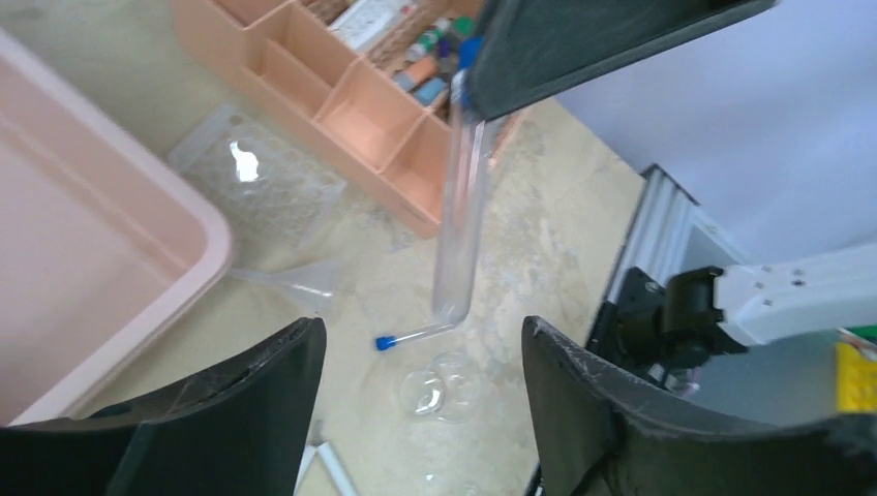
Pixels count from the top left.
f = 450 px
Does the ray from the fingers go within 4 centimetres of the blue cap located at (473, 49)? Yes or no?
no
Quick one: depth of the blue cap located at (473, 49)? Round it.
12 centimetres or so.
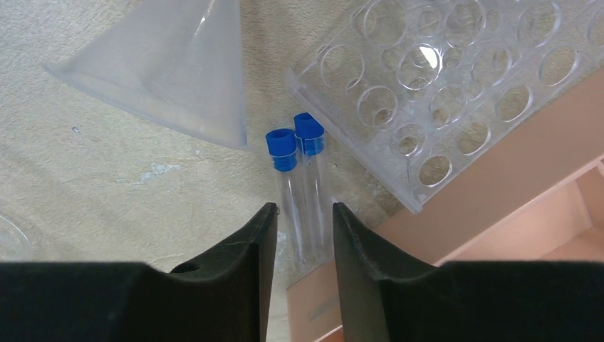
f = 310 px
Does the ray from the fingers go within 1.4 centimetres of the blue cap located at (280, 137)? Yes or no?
no
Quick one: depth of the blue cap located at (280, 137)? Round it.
14 centimetres or so.
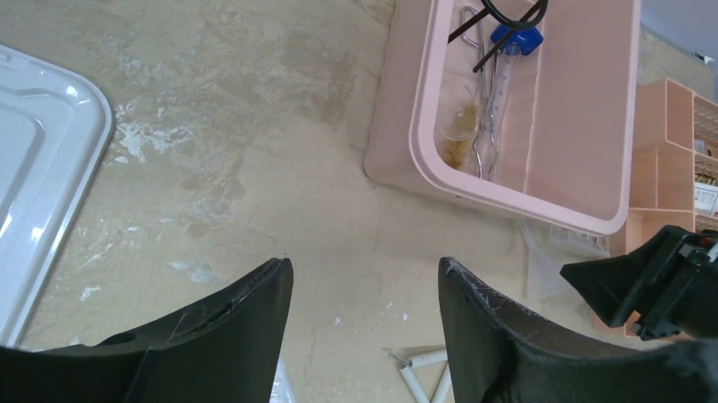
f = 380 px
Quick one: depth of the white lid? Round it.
26 centimetres or so.
